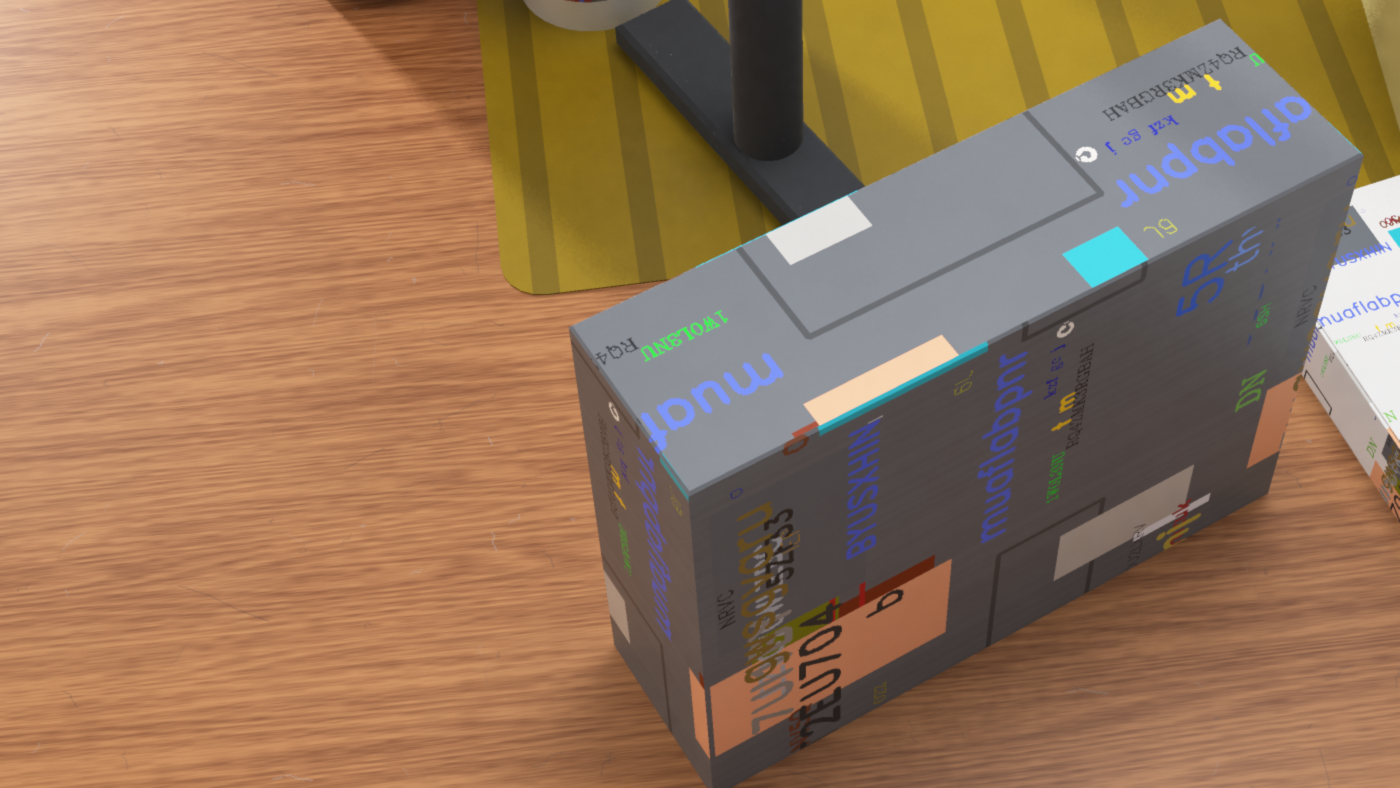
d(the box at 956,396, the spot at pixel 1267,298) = 4.3 inches
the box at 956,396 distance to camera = 22.5 inches
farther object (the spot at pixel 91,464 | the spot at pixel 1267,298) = the spot at pixel 91,464
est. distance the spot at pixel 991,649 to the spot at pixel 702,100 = 9.4 inches
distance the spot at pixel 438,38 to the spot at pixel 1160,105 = 13.5 inches
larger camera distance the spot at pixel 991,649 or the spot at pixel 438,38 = the spot at pixel 438,38
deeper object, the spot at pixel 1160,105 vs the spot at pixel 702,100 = the spot at pixel 702,100
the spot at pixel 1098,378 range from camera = 23.8 inches
